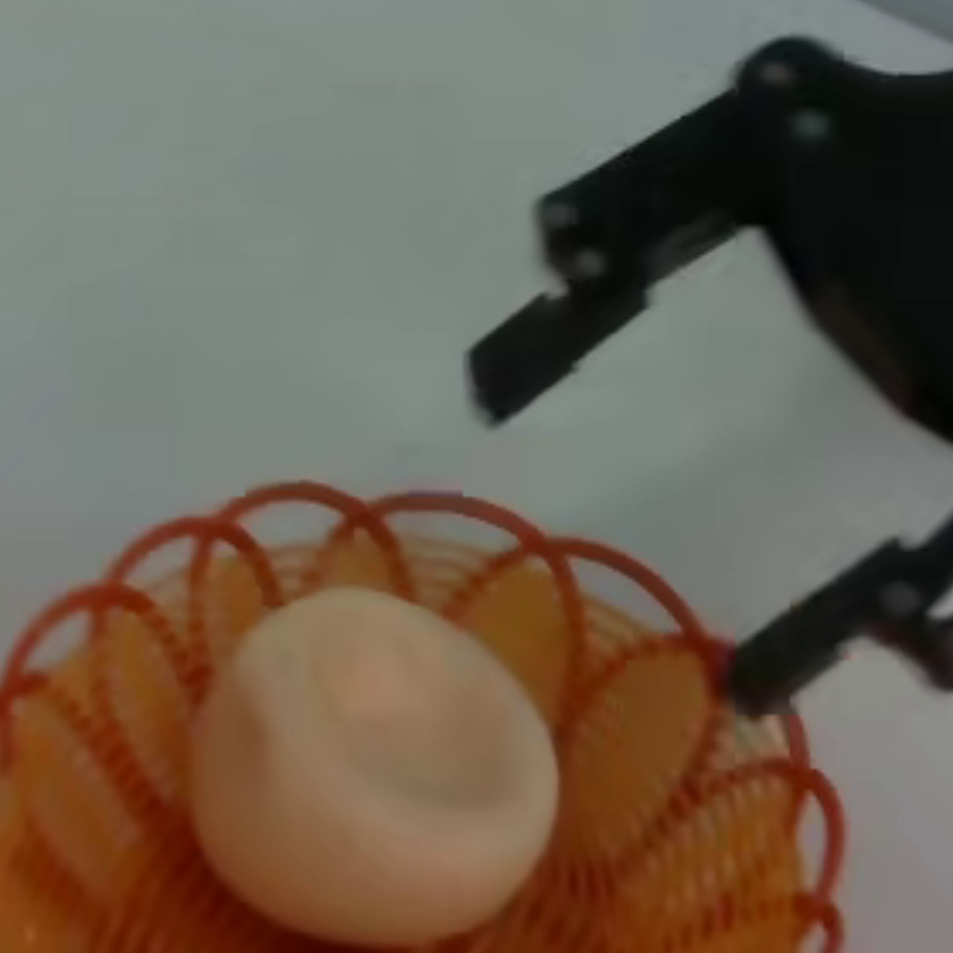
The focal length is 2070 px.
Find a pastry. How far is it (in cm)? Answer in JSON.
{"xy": [372, 764], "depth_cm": 33.3}
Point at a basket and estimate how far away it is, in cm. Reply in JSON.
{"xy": [760, 876], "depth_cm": 35.9}
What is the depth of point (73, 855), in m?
0.34
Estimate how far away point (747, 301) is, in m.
0.63
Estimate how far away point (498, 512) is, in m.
0.41
